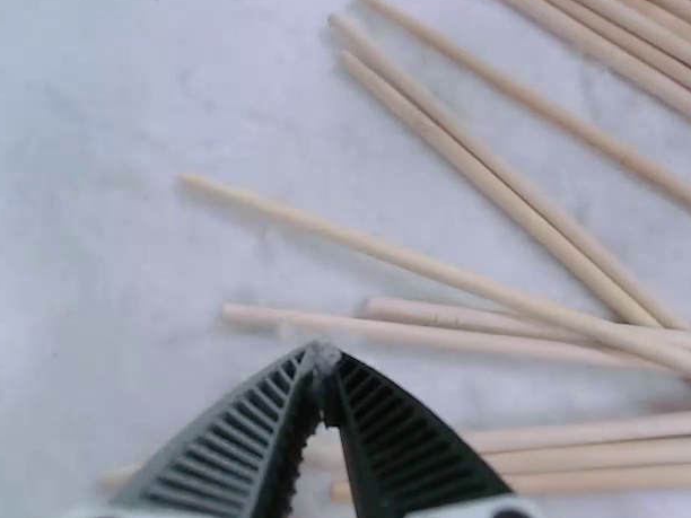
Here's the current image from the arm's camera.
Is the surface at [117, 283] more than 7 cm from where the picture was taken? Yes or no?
yes
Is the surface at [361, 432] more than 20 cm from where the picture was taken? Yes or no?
no
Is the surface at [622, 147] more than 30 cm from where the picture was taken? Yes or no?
no
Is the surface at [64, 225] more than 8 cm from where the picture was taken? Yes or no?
yes
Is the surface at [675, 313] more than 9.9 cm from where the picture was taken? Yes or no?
yes
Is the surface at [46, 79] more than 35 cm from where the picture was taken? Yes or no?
no
